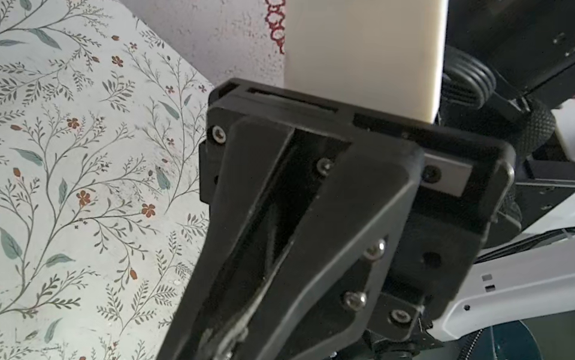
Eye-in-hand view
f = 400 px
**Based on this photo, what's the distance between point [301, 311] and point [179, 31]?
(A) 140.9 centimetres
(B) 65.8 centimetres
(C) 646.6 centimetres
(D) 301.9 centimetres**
B

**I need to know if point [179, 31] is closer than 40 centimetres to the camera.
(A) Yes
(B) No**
B

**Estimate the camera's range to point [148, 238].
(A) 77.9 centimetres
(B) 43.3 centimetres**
B

